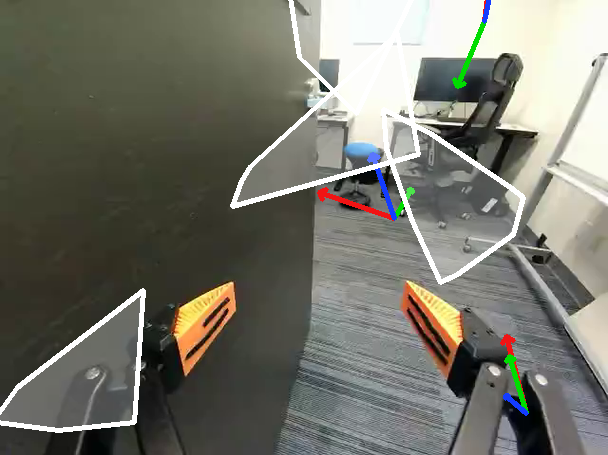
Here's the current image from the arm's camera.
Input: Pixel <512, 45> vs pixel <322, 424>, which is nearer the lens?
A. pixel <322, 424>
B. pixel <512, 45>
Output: A
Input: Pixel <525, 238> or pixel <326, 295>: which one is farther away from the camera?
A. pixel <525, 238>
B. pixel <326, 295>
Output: A
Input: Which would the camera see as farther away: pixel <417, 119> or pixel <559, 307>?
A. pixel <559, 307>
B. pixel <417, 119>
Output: B
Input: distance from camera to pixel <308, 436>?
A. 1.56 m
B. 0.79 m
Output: B
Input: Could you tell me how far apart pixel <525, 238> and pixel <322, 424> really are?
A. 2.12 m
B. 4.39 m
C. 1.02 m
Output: A
